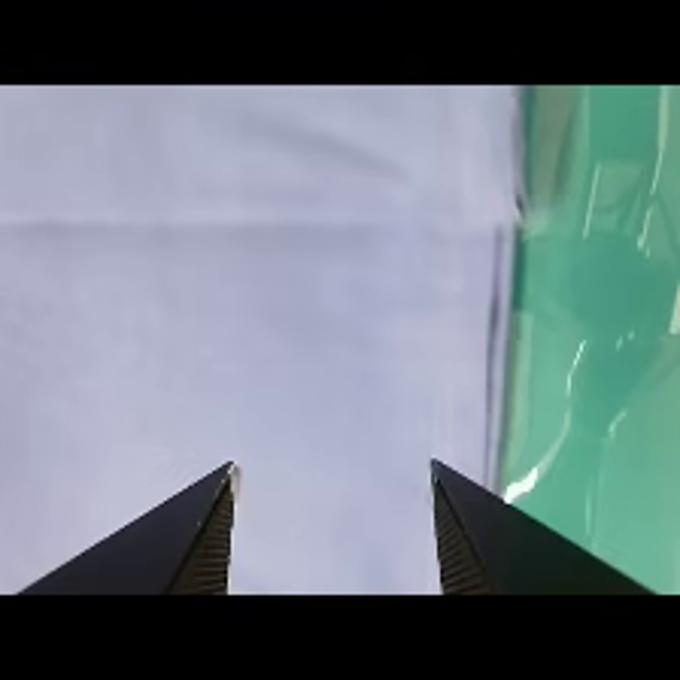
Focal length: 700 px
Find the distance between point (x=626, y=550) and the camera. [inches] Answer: 10.4 inches.
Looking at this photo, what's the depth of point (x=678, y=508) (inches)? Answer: 9.9 inches.
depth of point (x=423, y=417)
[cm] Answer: 27.4 centimetres.
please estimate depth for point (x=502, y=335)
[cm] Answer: 25.3 centimetres.
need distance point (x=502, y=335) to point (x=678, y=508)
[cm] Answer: 8.9 centimetres.
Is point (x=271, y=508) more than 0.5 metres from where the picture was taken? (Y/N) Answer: N.
